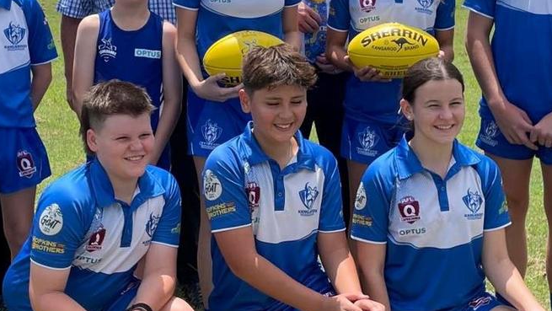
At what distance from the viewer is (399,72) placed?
4278 mm

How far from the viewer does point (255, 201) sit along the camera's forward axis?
3.62 meters

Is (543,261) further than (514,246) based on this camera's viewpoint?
Yes

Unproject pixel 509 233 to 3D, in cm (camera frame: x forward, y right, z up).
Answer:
(461, 126, -41)

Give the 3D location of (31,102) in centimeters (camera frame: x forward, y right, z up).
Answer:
(427, -129, 28)

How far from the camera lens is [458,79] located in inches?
140

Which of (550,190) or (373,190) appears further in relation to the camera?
(550,190)

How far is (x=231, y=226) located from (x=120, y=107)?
70 cm

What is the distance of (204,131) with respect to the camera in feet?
14.1

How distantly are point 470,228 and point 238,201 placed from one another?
102 cm

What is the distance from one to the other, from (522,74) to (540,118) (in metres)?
0.24

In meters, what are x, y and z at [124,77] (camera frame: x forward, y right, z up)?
(4.30, -0.80, 0.41)

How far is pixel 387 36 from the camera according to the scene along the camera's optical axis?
13.8 feet

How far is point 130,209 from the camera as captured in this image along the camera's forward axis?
11.6 feet

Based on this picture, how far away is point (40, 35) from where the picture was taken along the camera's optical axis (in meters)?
4.28

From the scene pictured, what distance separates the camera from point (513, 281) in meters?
3.64

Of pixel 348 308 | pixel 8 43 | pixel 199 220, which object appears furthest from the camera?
pixel 199 220

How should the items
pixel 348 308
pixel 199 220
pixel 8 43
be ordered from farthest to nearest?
pixel 199 220 → pixel 8 43 → pixel 348 308

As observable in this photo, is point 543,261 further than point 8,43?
Yes

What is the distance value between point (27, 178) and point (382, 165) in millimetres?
1834

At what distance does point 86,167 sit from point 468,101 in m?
8.60

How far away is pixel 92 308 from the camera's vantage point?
11.8 feet

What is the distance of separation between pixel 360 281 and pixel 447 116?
857 millimetres
